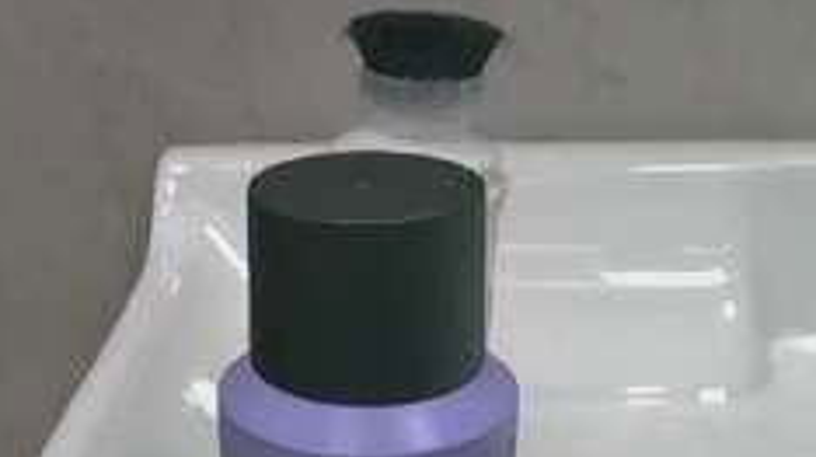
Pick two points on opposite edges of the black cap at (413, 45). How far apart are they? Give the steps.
Actual size: about 2.9 cm
Opposite edges: (357, 45), (496, 45)
Size in the image = 496 - 357 = 139 px
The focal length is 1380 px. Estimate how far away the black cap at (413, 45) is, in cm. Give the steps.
Distance from the camera = focal length * actual size / size in the image = 1380 * 2.9 / 139 = 28.8 cm
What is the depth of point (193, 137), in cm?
52.4
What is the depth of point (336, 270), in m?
0.18
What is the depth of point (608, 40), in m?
0.50
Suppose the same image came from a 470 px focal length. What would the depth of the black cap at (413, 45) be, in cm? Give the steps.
Distance from the camera = focal length * actual size / size in the image = 470 * 2.9 / 139 = 9.8 cm
